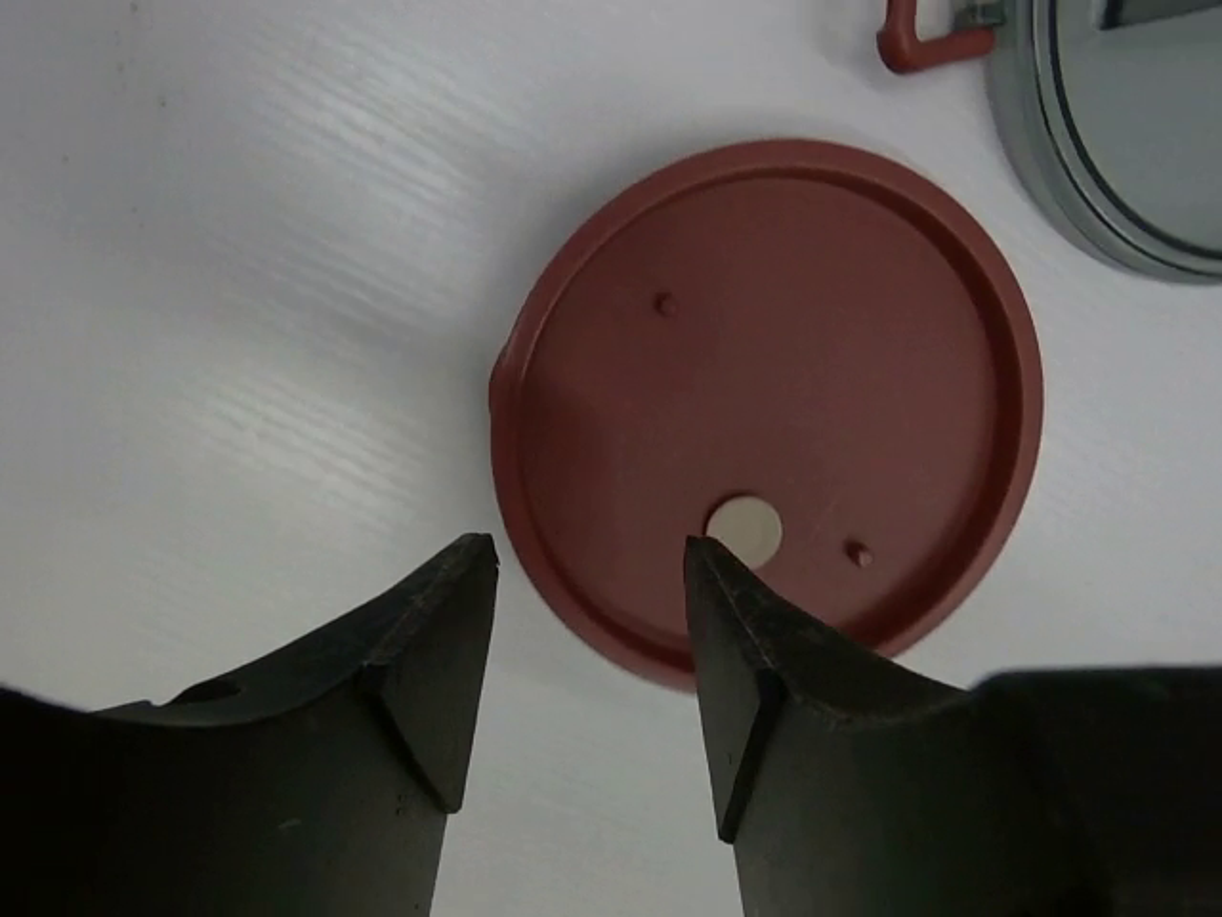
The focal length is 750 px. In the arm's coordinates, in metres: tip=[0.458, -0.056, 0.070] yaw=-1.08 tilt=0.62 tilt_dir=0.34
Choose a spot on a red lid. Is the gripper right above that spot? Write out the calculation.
Red lid: at (783, 325)
Where the gripper would land: (573, 481)
Gap right in the picture: about 0.053 m
Gap up in the picture: about 0.040 m
Picture right, in the arm's axes = (cos(yaw), sin(yaw)) = (cos(-1.08), sin(-1.08)) = (0.471, -0.882)
Picture up, in the arm's axes = (-sin(yaw), cos(yaw)) = (0.882, 0.471)
Move = gap right * picture right + gap up * picture up = 0.053 * (0.471, -0.882) + 0.040 * (0.882, 0.471) = (0.060, -0.028) m
Goal = tip + move = (0.458, -0.056) + (0.060, -0.028) = (0.518, -0.084) m
Distance to move = sqrt(0.060^2 + (-0.028)^2) = 0.066 m
Lined up (within 0.02 m)? 0.066 >= 0.02, so no
